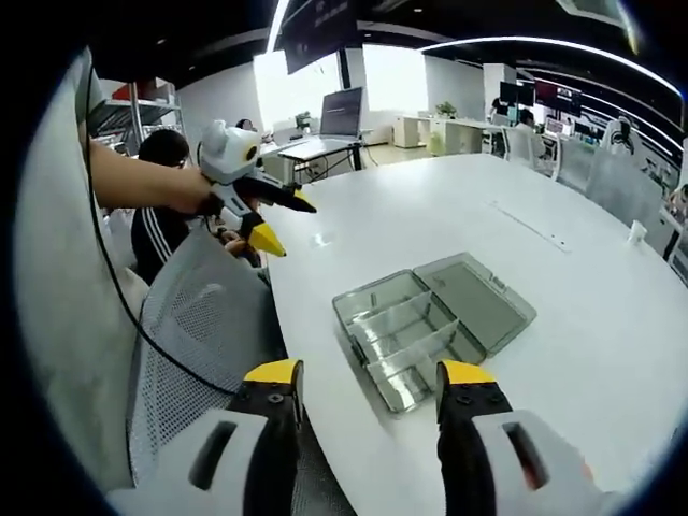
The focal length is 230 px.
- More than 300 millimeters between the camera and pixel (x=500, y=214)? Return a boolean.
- true
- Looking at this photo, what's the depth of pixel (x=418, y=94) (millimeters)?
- 3649 millimeters
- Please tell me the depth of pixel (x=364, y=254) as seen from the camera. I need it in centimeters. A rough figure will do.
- 42 centimeters
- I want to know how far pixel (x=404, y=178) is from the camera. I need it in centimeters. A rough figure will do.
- 73 centimeters
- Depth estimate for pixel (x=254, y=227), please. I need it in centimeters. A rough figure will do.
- 24 centimeters
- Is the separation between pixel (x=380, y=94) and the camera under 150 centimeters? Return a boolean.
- false
